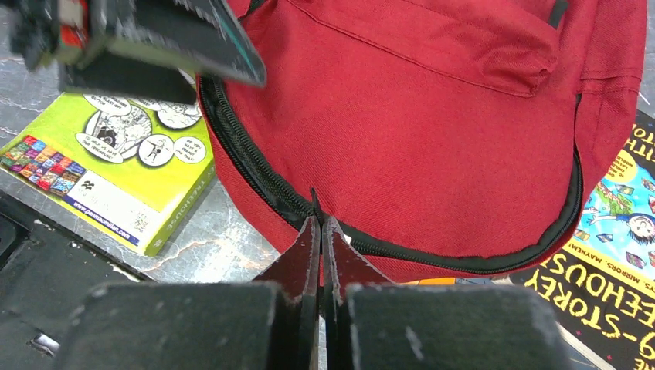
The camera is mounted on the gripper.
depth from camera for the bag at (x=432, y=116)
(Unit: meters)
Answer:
It's about 0.253 m away.
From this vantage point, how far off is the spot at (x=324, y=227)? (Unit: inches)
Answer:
Approximately 5.1 in.
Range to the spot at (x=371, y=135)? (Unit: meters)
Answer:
I'd estimate 0.241 m.
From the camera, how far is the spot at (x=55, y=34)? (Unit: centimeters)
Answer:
Close to 13.5 cm.
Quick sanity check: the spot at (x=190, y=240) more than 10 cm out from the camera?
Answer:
yes
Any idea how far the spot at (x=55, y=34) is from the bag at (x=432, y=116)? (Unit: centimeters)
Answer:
Around 22.5 cm.
